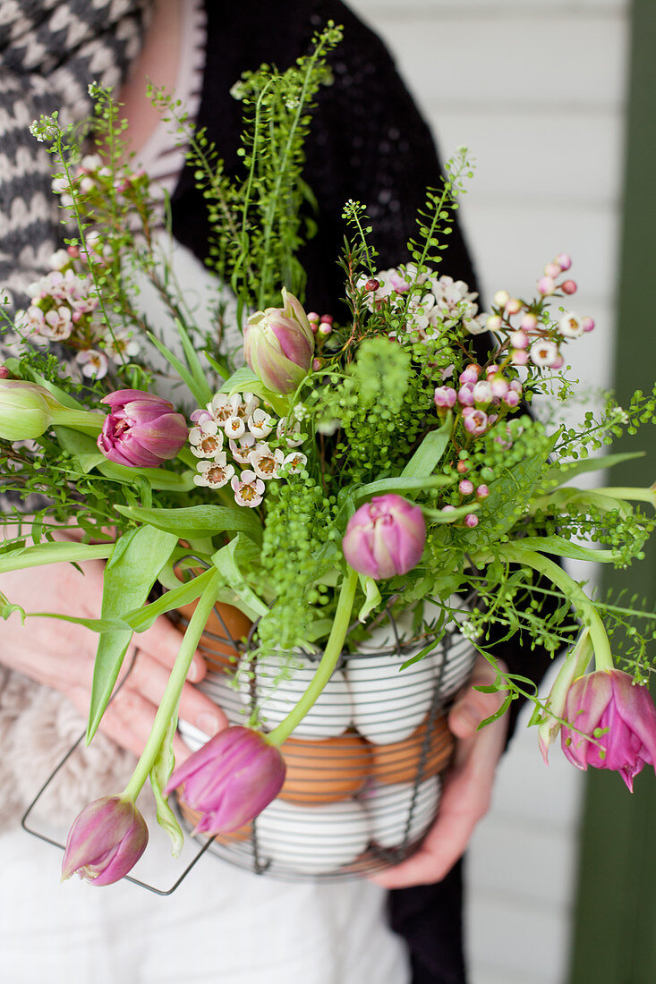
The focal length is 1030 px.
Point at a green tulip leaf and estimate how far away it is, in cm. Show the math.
Position in the image: (123, 599)
Edge pixels: (87, 741), (148, 527)
Apparent size = √((148 − 87)² + (741 − 527)²) = 223 px
Physical size ≈ 10.8 cm
Depth = focal length × physical size ÷ apparent size = 1030 × 10.8 ÷ 223 = 49.9 cm
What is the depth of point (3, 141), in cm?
71.2
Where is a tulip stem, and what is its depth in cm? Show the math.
Position in the image: (174, 687)
Edge pixels: (131, 799), (217, 572)
Apparent size = √((217 − 131)² + (799 − 572)²) = 243 px
Physical size ≈ 11.6 cm
Depth = focal length × physical size ÷ apparent size = 1030 × 11.6 ÷ 243 = 49.2 cm
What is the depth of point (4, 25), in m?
0.73
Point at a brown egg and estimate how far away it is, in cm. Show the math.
Position in the image: (217, 631)
Edge pixels: (178, 568), (234, 669)
Apparent size = √((234 − 178)² + (669 − 568)²) = 115 px
Physical size ≈ 6.6 cm
Depth = focal length × physical size ÷ apparent size = 1030 × 6.6 ÷ 115 = 59.1 cm
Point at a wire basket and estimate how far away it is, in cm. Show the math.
Position in the image: (341, 750)
Edge pixels: (255, 871), (456, 623)
Apparent size = √((456 − 255)² + (871 − 623)²) = 319 px
Physical size ≈ 19.0 cm
Depth = focal length × physical size ÷ apparent size = 1030 × 19.0 ÷ 319 = 61.3 cm
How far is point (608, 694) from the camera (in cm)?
46.5
